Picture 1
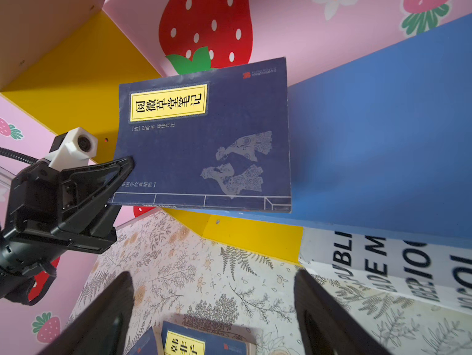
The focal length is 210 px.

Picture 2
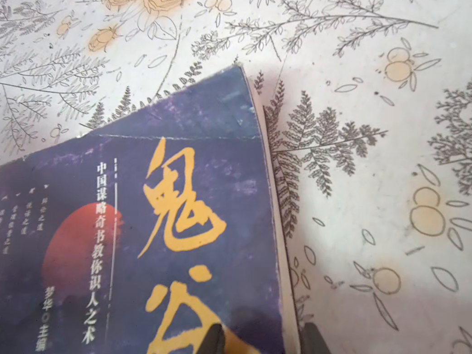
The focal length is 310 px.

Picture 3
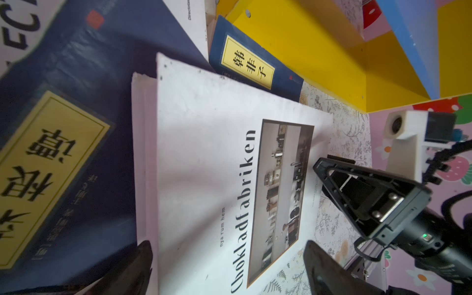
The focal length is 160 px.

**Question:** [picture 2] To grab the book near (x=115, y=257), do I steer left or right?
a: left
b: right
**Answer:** a

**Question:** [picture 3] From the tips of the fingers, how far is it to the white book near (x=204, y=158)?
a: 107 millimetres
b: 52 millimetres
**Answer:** b

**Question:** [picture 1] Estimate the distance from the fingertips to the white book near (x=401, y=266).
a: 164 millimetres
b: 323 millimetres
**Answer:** a

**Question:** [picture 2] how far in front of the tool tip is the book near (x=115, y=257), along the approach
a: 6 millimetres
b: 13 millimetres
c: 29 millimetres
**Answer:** c

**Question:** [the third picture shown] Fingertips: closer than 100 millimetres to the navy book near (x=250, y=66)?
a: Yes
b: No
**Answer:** b

